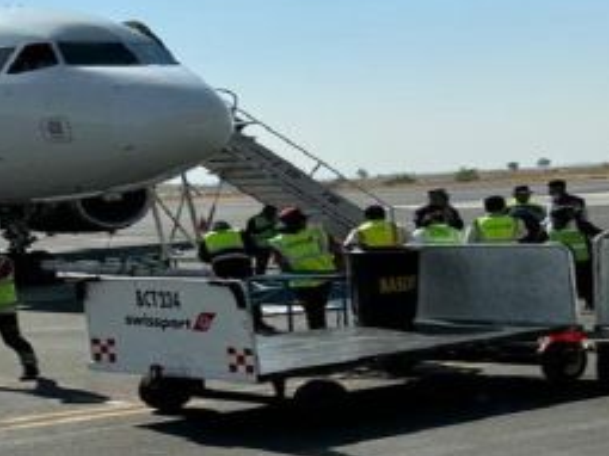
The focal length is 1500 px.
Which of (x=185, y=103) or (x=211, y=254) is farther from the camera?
(x=185, y=103)

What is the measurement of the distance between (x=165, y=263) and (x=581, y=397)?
1245 centimetres

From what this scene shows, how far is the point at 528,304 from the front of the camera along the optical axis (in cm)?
1287

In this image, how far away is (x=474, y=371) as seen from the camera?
43.8 feet

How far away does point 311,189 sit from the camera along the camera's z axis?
27.9m

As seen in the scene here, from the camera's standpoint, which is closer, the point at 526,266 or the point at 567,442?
the point at 567,442

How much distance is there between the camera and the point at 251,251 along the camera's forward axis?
18613mm

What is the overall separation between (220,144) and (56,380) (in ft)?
29.6

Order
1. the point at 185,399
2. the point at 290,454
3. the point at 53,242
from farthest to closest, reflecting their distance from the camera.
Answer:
1. the point at 53,242
2. the point at 185,399
3. the point at 290,454

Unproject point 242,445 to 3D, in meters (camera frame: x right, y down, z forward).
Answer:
(-0.41, 1.45, 9.91)

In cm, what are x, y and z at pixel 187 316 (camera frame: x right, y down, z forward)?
(-86, 65, 1098)

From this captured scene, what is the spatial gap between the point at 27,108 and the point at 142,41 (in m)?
2.20

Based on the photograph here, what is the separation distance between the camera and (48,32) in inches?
864

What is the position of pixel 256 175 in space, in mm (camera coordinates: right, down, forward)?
(-878, -963, 27462)

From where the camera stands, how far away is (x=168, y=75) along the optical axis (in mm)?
21669

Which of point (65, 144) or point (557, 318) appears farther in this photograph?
point (65, 144)

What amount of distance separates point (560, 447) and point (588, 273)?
7929 mm

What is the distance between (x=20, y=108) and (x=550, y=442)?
1345cm

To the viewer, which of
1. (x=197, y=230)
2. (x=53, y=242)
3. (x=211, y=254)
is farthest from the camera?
(x=53, y=242)

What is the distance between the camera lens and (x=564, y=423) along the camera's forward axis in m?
10.4

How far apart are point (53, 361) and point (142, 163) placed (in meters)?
6.91

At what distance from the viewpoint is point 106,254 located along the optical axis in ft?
106

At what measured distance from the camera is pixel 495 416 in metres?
10.8
